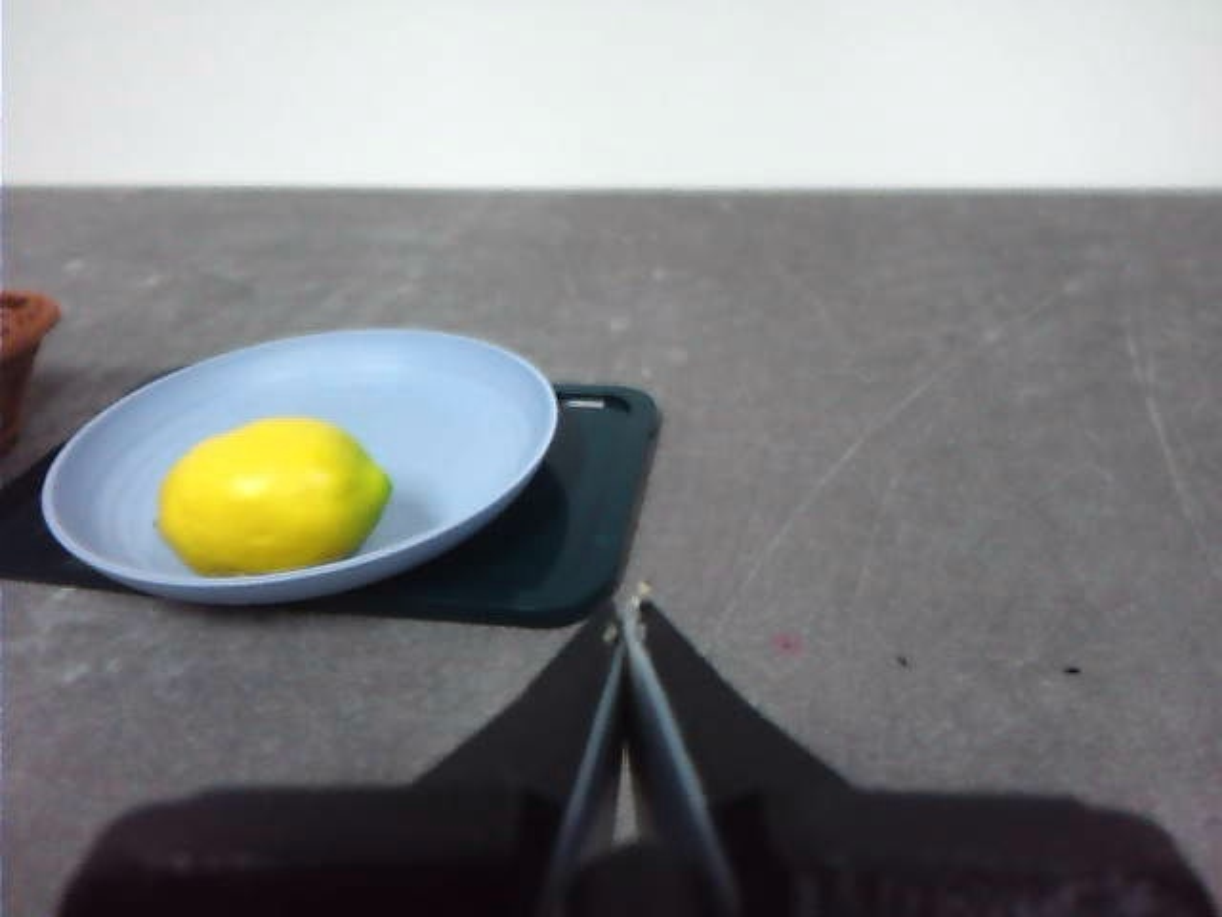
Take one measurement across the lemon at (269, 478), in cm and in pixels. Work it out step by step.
Physical span ≈ 5.4 cm
Edge pixels: (260, 421), (285, 568)
Apparent span = √((285 - 260)² + (568 - 421)²) = 149 px
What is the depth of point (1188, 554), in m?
0.32
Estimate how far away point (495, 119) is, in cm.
72.7
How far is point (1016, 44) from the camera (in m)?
0.65
